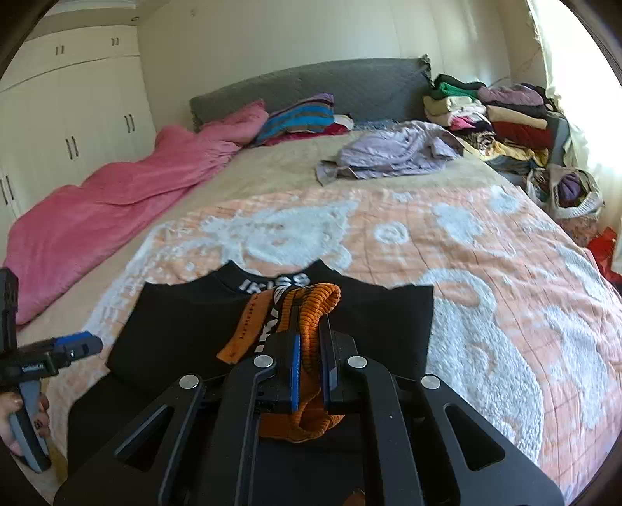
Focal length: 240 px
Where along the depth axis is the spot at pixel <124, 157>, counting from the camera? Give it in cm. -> 176.4 cm.
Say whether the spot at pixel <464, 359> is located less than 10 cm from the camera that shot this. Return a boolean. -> False
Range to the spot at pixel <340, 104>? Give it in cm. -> 158.1 cm.
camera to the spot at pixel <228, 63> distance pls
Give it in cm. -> 163.6 cm.
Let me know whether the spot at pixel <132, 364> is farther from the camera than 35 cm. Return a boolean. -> False
